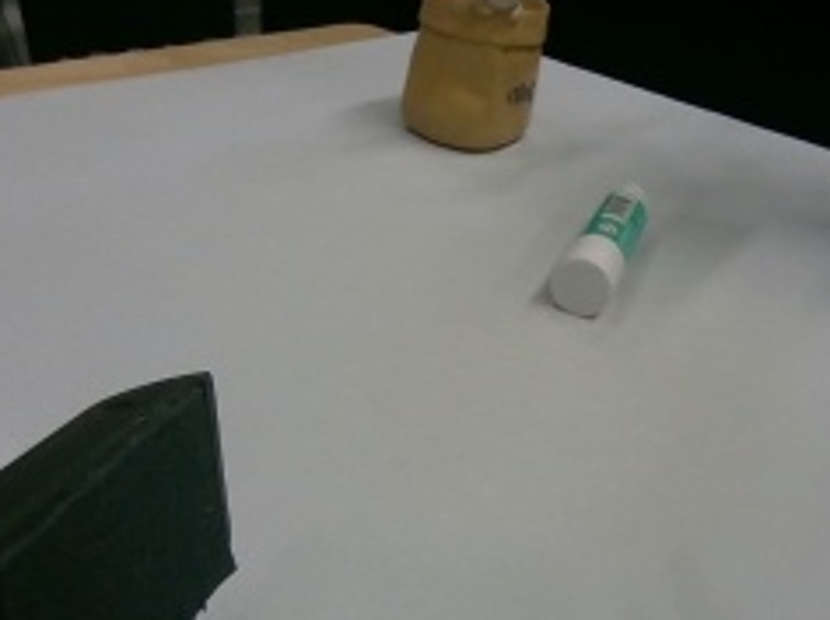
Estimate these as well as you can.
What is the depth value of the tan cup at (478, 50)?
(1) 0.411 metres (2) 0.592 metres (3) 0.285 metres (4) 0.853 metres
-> 1
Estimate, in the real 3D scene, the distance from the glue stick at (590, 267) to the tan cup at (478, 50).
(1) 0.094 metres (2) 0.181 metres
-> 2
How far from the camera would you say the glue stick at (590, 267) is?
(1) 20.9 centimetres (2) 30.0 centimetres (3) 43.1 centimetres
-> 2
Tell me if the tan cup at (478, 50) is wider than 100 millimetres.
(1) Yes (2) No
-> 2
